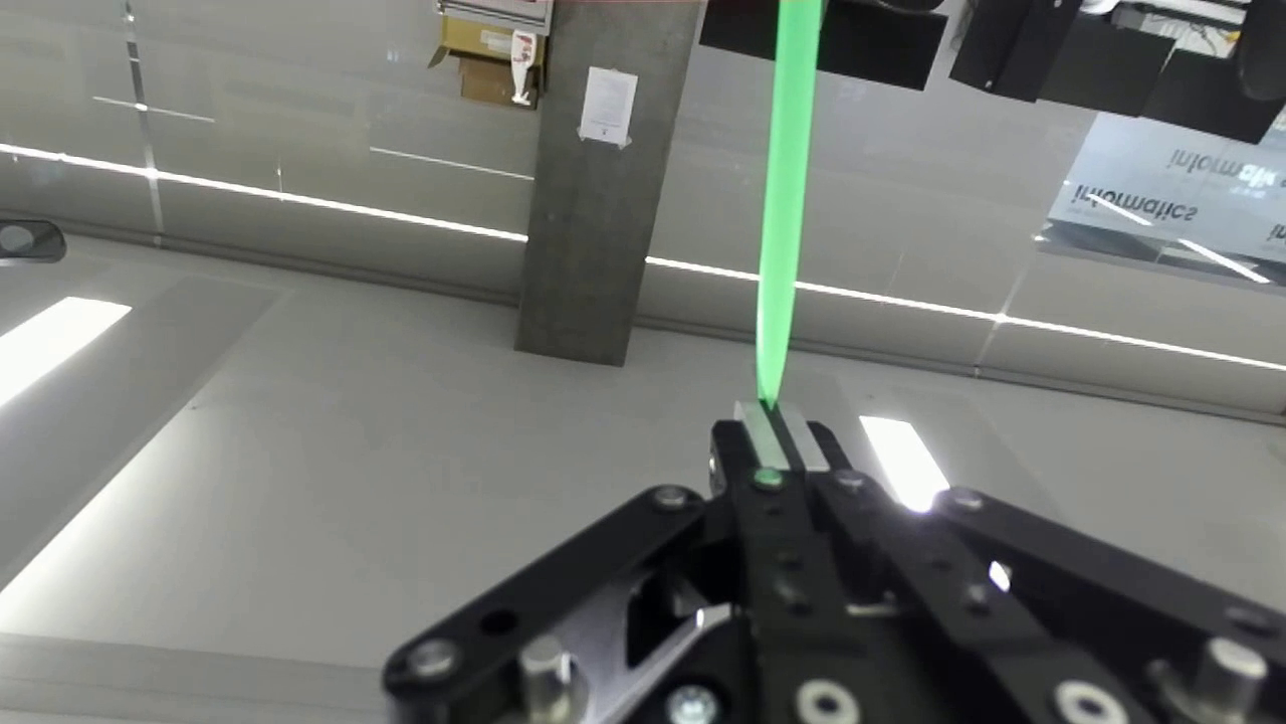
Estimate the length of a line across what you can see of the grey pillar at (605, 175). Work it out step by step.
Real size ≈ 57.8 cm
Edge pixels: (535, 164), (663, 184)
Apparent size = √((663 − 535)² + (184 − 164)²) = 130 px
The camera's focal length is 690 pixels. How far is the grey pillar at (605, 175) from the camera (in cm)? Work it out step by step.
Distance from the camera = focal length × real size ÷ apparent size = 690 × 57.8 ÷ 130 = 306.8 cm
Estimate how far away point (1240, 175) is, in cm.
392.2
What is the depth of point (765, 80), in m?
3.428
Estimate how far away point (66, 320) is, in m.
2.876
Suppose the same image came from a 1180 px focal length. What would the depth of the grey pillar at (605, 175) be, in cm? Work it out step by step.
Distance from the camera = focal length × real size ÷ apparent size = 1180 × 57.8 ÷ 130 = 524.6 cm
